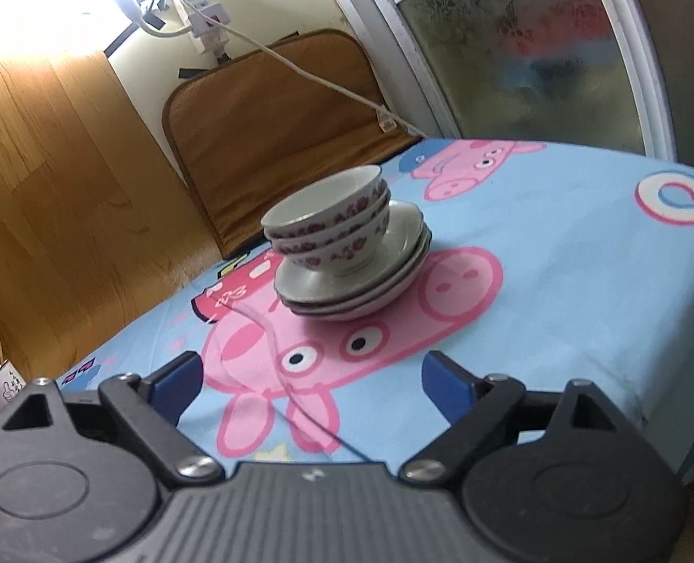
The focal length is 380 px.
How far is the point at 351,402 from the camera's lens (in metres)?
0.199

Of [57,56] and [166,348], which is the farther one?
[57,56]

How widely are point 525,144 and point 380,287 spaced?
0.255 m

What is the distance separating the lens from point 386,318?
0.791ft

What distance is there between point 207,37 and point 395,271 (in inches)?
20.03

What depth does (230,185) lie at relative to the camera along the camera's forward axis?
1.910ft

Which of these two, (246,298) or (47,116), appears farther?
(47,116)

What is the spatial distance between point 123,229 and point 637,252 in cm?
65.2

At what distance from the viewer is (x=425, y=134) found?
665mm

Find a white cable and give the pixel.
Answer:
(321,80)

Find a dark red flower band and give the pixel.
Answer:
(334,220)

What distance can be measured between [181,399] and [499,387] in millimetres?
95

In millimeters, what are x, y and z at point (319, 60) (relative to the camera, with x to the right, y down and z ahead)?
(-39, -372, 574)

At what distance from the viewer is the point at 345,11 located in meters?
0.573

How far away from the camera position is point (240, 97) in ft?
1.778

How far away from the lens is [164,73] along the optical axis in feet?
1.643

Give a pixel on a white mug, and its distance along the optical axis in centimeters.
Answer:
(1, 388), 40.5 centimeters

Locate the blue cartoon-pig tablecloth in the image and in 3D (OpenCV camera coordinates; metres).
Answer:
(554, 269), at (0.122, -0.006, 0.203)

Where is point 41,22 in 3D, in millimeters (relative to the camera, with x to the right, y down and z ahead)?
(-497, -432, 375)

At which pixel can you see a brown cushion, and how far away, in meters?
(270, 130), 0.576 meters

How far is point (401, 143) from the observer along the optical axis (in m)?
0.621

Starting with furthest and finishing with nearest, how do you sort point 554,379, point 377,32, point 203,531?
point 377,32 → point 554,379 → point 203,531
